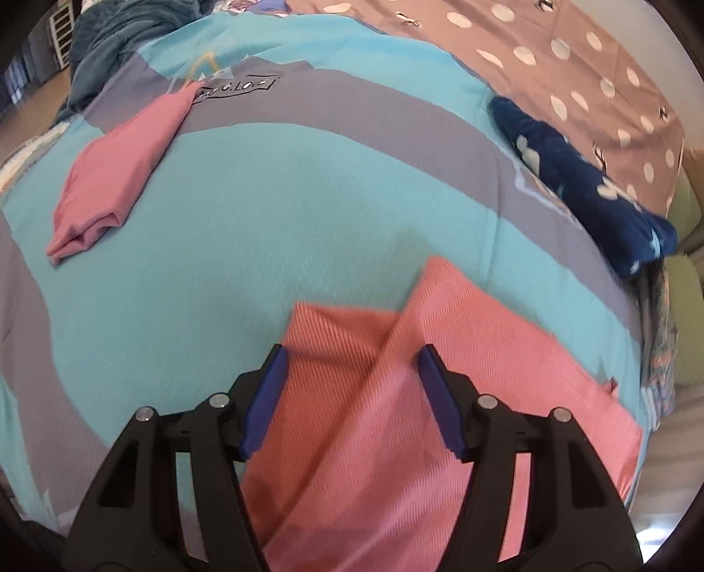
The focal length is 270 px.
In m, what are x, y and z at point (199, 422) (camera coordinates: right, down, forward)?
(-0.045, 0.042, 0.062)

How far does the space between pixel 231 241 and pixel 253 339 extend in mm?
56

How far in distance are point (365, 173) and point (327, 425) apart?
0.482ft

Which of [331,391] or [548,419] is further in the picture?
[331,391]

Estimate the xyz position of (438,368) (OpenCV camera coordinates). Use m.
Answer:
(0.033, 0.034, 0.096)

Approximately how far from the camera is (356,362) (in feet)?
0.374

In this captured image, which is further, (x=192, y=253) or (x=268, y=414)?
(x=192, y=253)

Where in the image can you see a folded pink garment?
(113, 167)

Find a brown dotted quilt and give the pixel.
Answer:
[573, 66]

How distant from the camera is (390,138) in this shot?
0.189 metres

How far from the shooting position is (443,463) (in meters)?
0.099

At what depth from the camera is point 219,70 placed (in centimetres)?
29.8

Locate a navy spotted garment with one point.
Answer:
(580, 190)

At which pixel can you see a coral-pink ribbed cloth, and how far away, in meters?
[397,397], 0.107 meters

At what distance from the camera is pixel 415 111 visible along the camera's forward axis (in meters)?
0.222

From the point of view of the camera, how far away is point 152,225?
0.500ft

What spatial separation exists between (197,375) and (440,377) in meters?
0.108

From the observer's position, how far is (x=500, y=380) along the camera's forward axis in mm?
121

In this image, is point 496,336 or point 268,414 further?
point 496,336

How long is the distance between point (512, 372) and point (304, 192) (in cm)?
15.9

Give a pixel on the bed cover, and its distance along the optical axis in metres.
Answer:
[265, 211], 0.146 metres

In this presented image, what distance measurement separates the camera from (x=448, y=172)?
0.186 metres
